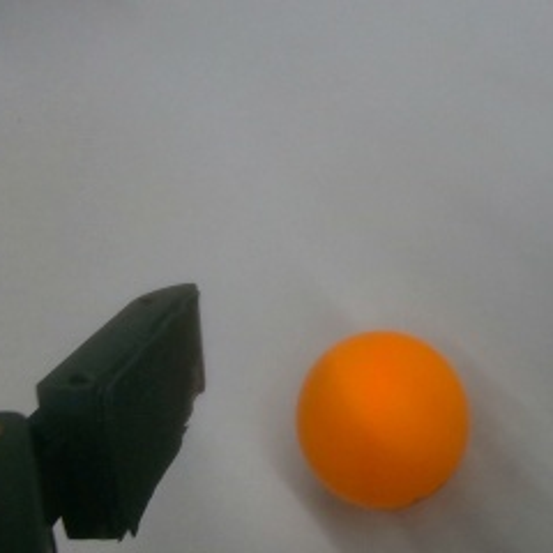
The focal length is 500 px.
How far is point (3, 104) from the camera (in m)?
0.231
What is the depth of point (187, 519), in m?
0.133
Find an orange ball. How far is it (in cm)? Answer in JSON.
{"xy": [383, 415], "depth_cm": 11.1}
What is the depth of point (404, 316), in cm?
16.0
